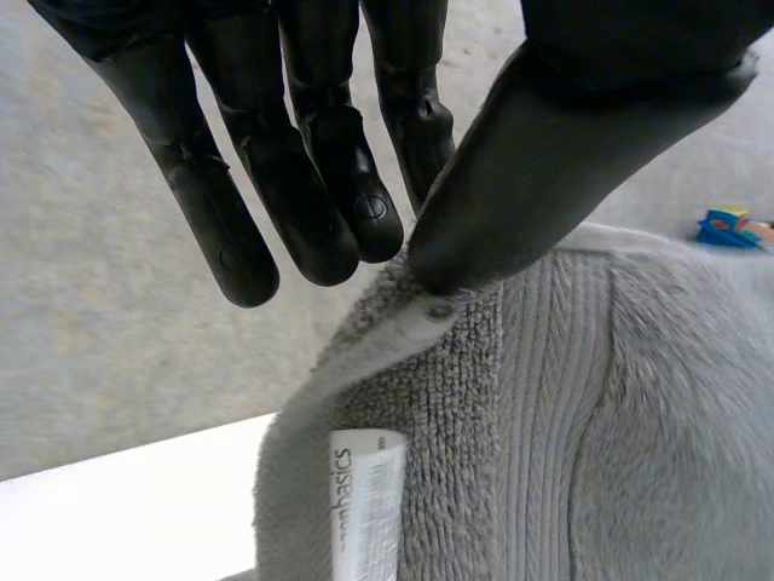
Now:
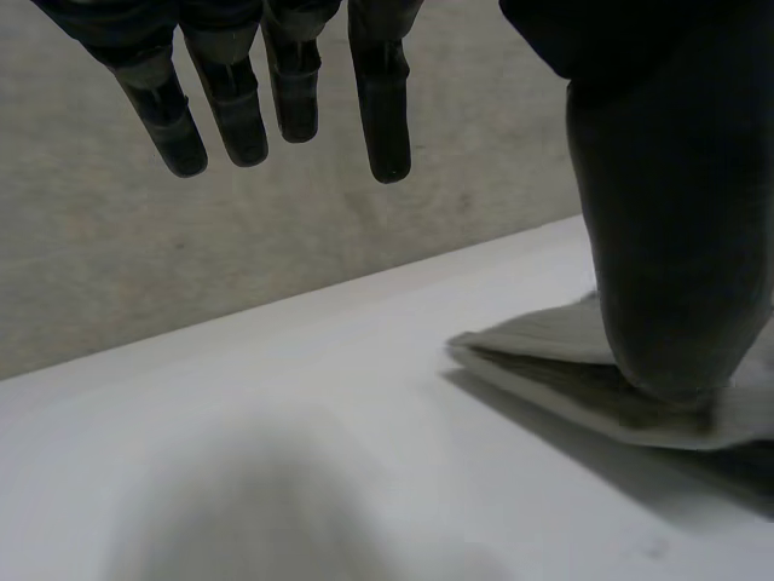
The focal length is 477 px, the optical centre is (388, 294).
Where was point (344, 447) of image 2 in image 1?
out of view
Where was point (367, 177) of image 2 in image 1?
[338, 309]
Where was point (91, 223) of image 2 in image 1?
[83, 338]
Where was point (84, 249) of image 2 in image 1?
[71, 363]
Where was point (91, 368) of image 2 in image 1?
[62, 484]
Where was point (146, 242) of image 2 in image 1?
[132, 358]
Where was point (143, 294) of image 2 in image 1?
[120, 408]
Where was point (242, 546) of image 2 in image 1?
out of view
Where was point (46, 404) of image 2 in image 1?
[21, 528]
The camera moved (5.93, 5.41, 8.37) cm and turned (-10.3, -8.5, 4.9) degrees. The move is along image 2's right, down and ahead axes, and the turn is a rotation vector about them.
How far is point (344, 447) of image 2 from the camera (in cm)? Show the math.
In image 1: out of view, so can't triangulate
Estimated depth ≈ 28.8 cm
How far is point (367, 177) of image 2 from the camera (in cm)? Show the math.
In image 1: (338, 309)
Lens distortion: small
Without the rotation = (338, 309) rotated by (10.3, 8.5, -4.9) degrees = (407, 224)
Shift in y = 224 − 177 = 47 px
Pixels from centre = 224 − 294 = -70 px
Depth = (focal length × move down − pixels from centre × move ahead) / shift = (477 × 5.41 − (-70) × 8.37) / 47 = (2580.57 − (-585.9)) / 47 = 3166.47 / 47 = 67.4 cm
